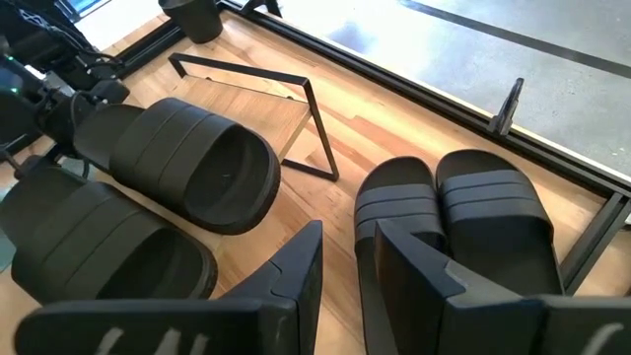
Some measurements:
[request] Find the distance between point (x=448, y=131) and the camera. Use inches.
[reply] 17.8 inches.
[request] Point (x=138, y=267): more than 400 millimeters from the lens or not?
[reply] No.
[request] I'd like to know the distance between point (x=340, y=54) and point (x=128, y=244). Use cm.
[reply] 46.6 centimeters.
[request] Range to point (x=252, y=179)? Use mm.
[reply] 269 millimeters.
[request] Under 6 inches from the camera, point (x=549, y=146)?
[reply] No.
